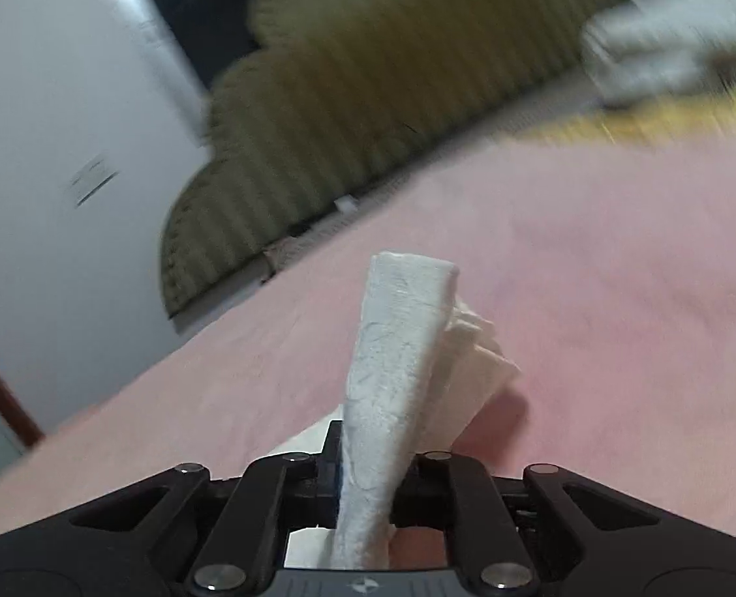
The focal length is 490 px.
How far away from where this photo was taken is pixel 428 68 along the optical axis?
1520mm

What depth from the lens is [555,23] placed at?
5.112 ft

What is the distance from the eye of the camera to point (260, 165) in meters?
1.497

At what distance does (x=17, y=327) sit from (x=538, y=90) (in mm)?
2116

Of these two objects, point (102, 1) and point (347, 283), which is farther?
point (102, 1)

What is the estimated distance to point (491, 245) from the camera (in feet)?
1.382

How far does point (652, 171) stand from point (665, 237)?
0.429 ft

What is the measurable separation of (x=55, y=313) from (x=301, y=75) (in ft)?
3.915

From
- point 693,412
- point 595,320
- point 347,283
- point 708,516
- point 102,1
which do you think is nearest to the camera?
point 708,516

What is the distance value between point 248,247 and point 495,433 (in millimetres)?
1411

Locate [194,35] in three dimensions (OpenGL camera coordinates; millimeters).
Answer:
(-604, 926, -1455)

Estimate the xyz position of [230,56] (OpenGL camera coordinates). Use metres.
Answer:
(-0.471, 0.840, -1.494)

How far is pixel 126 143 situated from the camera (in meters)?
1.451

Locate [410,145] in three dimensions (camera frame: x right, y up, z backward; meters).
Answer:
(0.138, 0.509, -1.562)

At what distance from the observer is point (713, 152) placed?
32.8 cm

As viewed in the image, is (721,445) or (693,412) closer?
(721,445)

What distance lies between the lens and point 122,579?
5.0 centimetres

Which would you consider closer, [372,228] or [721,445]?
[721,445]

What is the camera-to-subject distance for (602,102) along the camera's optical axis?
2.578 feet

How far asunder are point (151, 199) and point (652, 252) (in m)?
1.563

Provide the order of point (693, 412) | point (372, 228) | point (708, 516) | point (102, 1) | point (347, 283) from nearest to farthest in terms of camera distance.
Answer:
point (708, 516) → point (693, 412) → point (347, 283) → point (372, 228) → point (102, 1)

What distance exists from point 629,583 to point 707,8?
2.949 feet

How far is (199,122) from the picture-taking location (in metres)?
1.487
